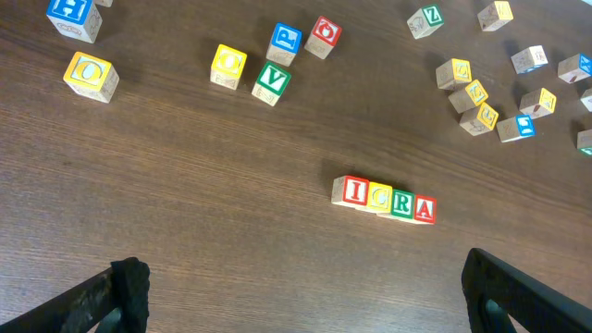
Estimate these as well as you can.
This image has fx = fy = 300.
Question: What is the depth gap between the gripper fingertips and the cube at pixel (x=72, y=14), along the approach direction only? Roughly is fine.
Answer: roughly 23 cm

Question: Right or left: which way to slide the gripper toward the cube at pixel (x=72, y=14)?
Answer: left

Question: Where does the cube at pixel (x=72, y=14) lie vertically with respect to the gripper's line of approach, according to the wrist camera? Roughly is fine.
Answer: 8 cm up

